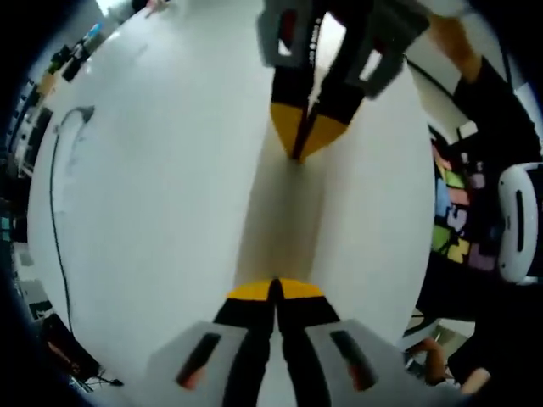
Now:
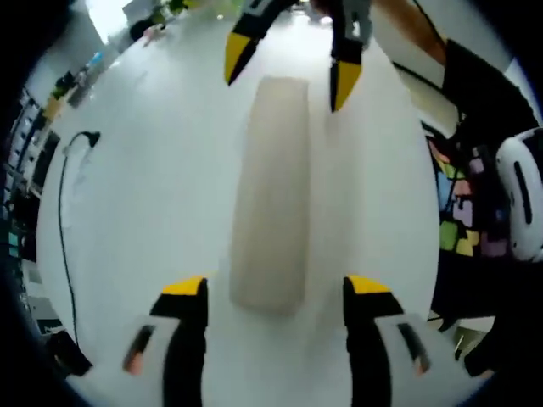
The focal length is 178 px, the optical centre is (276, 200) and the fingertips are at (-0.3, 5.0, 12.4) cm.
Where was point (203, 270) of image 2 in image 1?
[208, 267]
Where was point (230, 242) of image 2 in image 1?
[239, 242]
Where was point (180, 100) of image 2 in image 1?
[183, 76]
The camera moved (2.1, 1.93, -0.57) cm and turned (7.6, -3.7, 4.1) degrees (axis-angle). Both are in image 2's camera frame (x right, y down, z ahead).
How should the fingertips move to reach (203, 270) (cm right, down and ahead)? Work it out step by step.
Same point in image 1: (208, 267)
Lens distortion: large, but it mostly cancels out here
Corrected for the turn = (208, 267) rotated by (-7.6, 3.7, -4.1) degrees = (223, 298)
Disparity in y = 298 - 270 = 28 px
Pixels from centre = 298 - 200 = 98 px
Depth = (focal length · move down - pixels from centre · move ahead) / disparity = (178 · 1.93 - 98 · (-0.57)) / 28 = (343.54 - (-55.86)) / 28 = 399.4 / 28 = 14.3 cm
Right of the camera ≈ -6.7 cm
Down from the camera ≈ 6.4 cm
Offset = (right, down, depth) - fingertips = (-6.7, 6.4, 14.3) - (-0.3, 5.0, 12.4) = (-6.4, 1.4, 1.9) cm
Between the fingers? no
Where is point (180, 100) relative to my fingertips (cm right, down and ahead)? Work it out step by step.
Same point in image 1: (183, 76)
Lens distortion: too large to triangulate
Depth ≈ 20.5 cm
Right of the camera ≈ -14.4 cm
Down from the camera ≈ -15.0 cm
Offset = (right, down, depth) - fingertips = (-14.4, -15.0, 20.5) - (-0.3, 5.0, 12.4) = (-14.1, -20.0, 8.1) cm
Between the fingers? no
